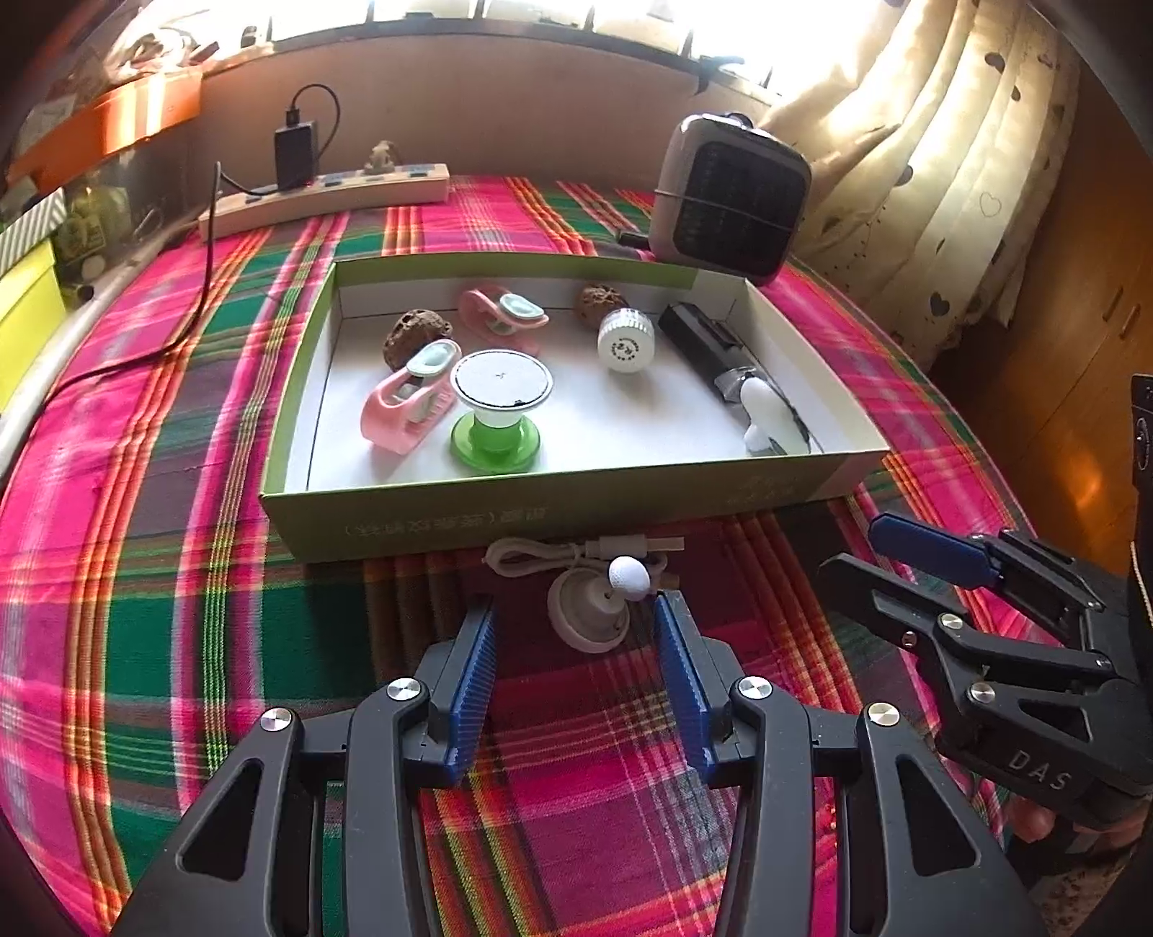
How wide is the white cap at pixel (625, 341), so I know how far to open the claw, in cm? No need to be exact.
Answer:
3
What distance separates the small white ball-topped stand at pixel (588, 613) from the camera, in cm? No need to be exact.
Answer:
12
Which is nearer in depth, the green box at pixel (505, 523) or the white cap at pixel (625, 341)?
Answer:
green box
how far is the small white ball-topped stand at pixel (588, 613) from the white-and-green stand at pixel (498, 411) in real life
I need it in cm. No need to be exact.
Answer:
6
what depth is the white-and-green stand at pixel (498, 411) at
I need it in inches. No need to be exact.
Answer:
5
